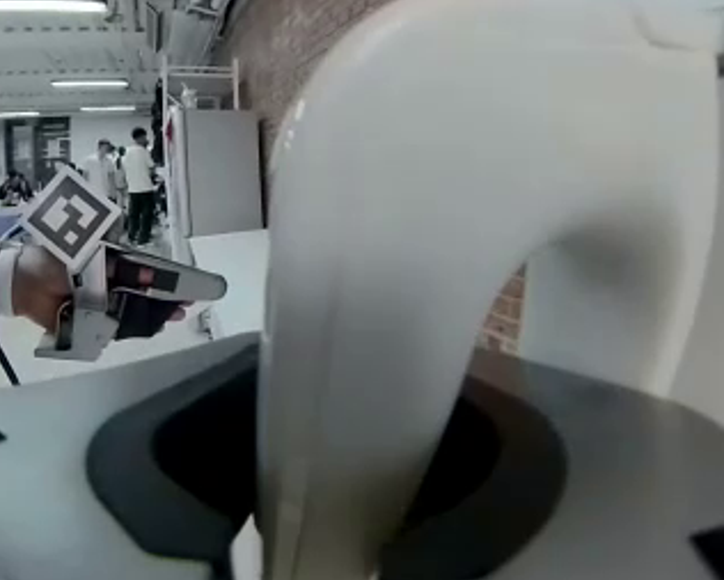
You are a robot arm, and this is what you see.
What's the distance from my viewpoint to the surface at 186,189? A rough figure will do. Approx. 1.9 meters.
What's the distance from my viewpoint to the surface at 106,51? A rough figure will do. Approx. 3.1 meters.
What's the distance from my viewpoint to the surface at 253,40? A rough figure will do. Approx. 2.0 meters.
